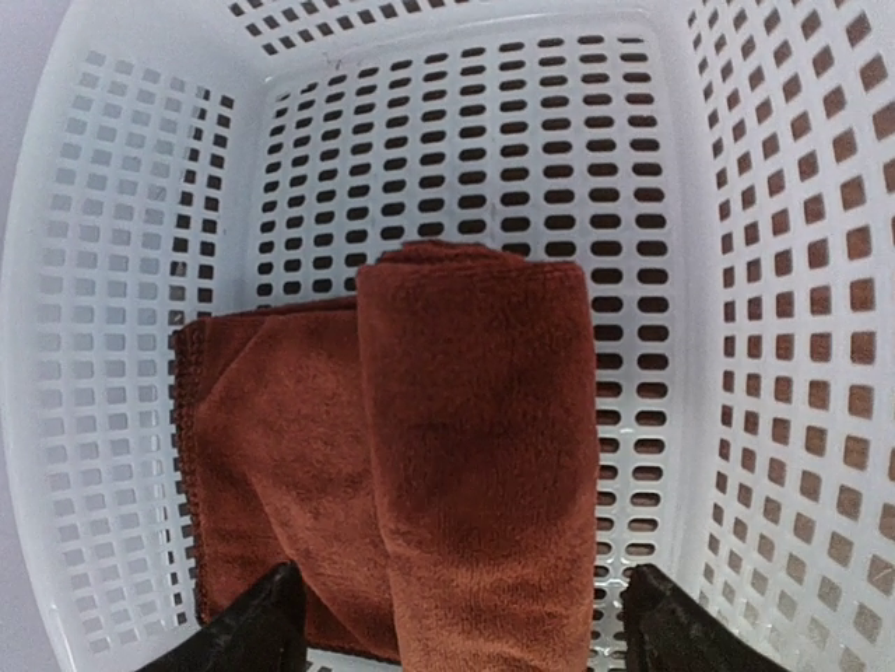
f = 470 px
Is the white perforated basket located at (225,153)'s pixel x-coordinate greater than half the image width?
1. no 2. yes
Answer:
1. no
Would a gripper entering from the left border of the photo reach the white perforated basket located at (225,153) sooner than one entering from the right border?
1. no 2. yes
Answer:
2. yes
